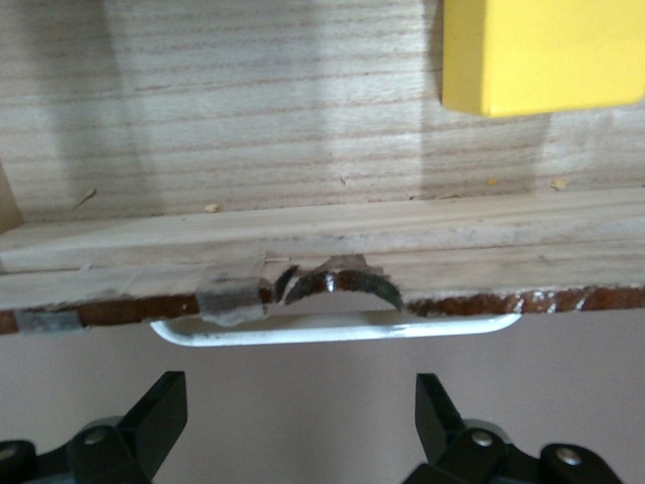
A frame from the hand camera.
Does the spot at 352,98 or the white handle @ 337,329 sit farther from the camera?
Probably the white handle @ 337,329.
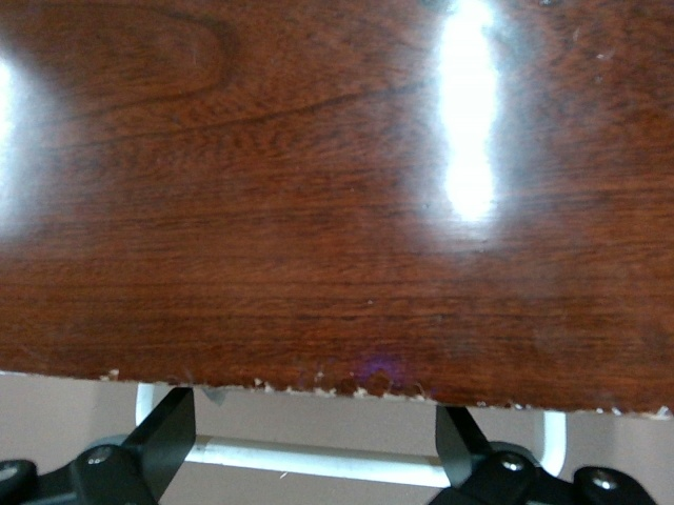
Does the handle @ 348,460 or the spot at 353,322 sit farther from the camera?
Probably the handle @ 348,460.
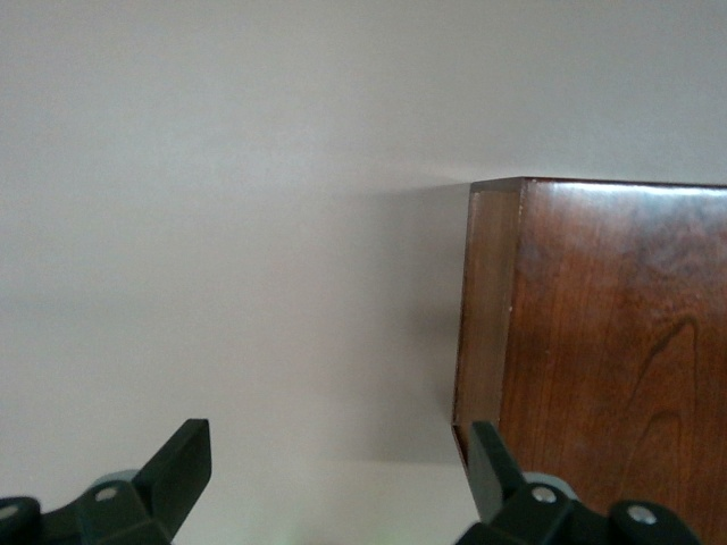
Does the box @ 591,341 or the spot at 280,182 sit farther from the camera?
Probably the spot at 280,182.
